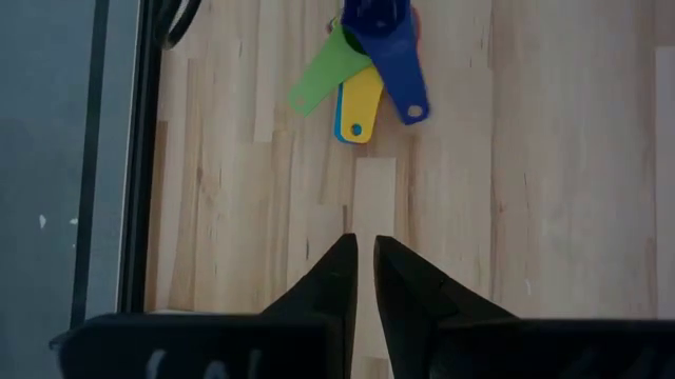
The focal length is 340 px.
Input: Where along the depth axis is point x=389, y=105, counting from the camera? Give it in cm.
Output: 36.1
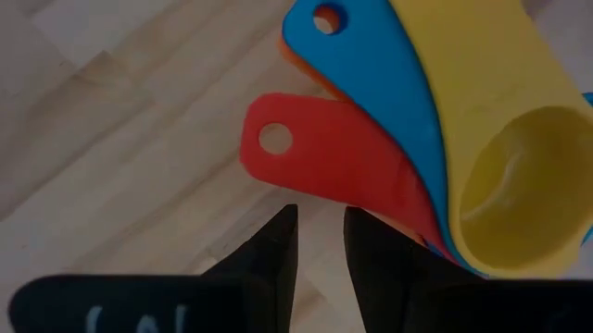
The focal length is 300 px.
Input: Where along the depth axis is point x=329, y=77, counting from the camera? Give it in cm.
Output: 8.6
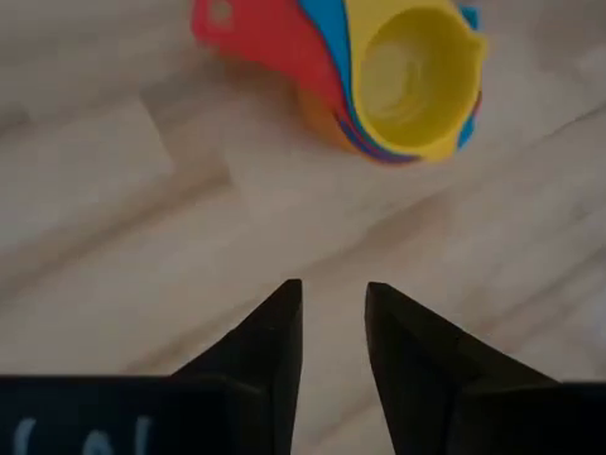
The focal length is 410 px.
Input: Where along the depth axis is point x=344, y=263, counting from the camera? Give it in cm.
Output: 28.1
